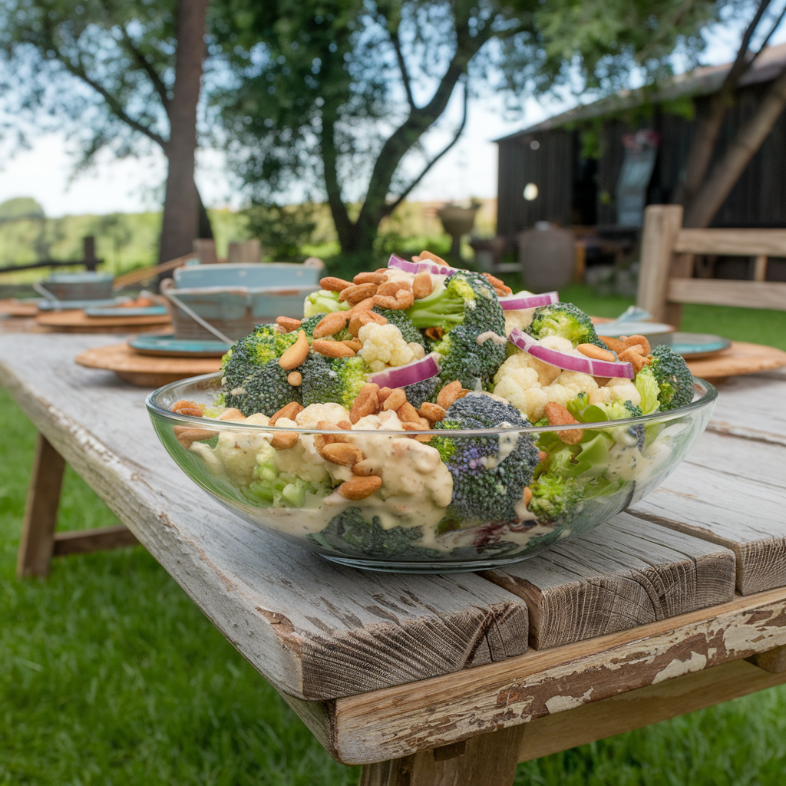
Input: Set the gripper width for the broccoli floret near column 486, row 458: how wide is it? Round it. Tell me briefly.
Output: Around 5 cm across.
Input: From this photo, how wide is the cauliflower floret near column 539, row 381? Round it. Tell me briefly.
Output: About 5 cm.
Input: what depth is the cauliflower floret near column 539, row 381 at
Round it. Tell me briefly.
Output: 72 cm from the camera.
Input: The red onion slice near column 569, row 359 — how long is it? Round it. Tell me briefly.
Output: About 7 cm, I think.
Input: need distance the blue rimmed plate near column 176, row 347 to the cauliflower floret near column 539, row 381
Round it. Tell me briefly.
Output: Around 68 cm.
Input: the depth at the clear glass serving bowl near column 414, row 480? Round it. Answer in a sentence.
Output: It's 62 cm away.
